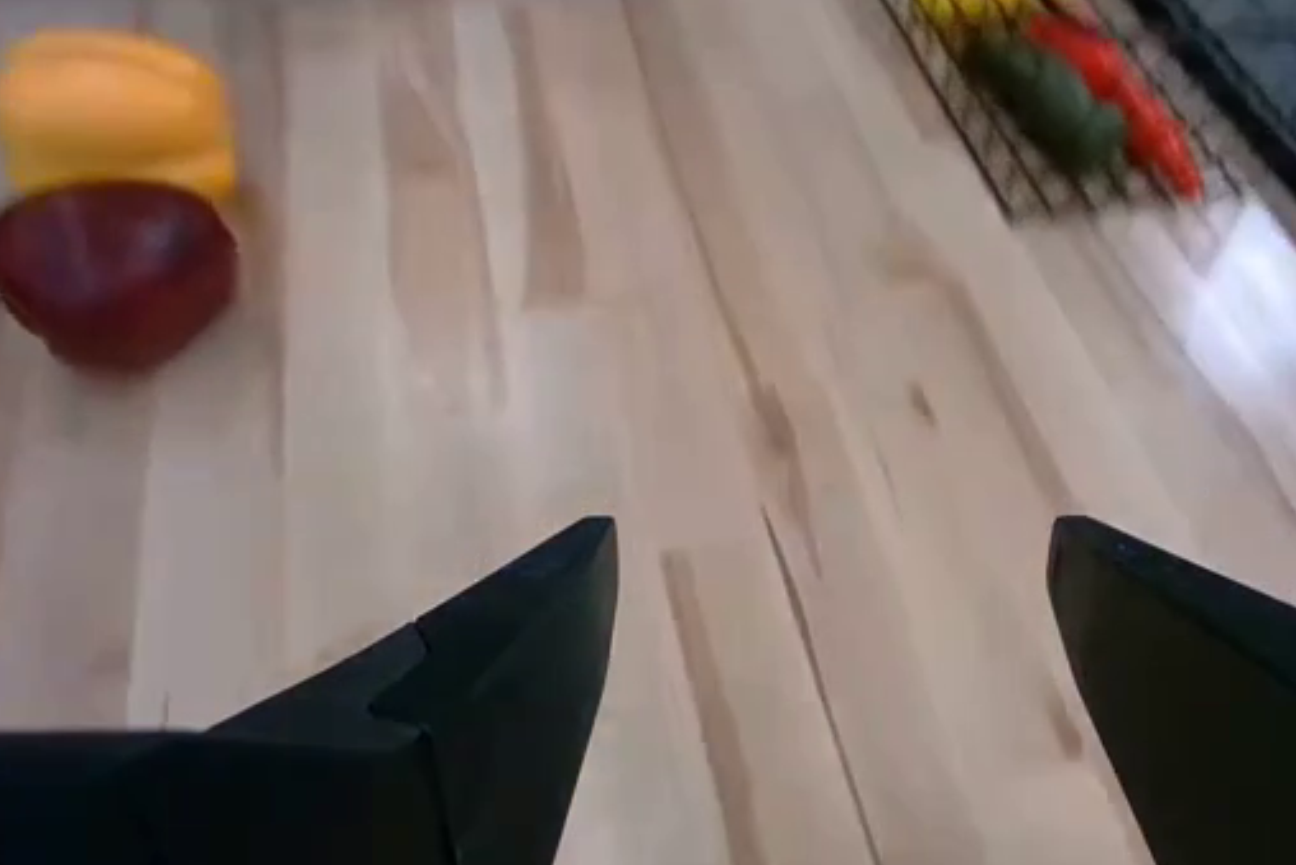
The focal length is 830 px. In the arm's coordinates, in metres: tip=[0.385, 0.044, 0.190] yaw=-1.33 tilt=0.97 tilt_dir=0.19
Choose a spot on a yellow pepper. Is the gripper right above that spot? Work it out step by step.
Yellow pepper: at (103, 108)
Where the gripper would land: (756, 818)
Offset right in the picture ≈ -0.264 m
Offset up in the picture ≈ 0.233 m
Picture right, in the arm's axes = (cos(yaw), sin(yaw)) = (cos(-1.33), sin(-1.33)) = (0.238, -0.971)
Picture up, in the arm's axes = (-sin(yaw), cos(yaw)) = (0.971, 0.238)
Move = offset right × picture right + offset up × picture up = -0.264 × (0.238, -0.971) + 0.233 × (0.971, 0.238) = (0.163, 0.312) m
Target = tip + move = (0.385, 0.044) + (0.163, 0.312) = (0.548, 0.356) m
Length of the move = √(0.163² + 0.312²) = 0.352 m
Lined up (within 0.02 m)? 0.352 ≥ 0.02, so no
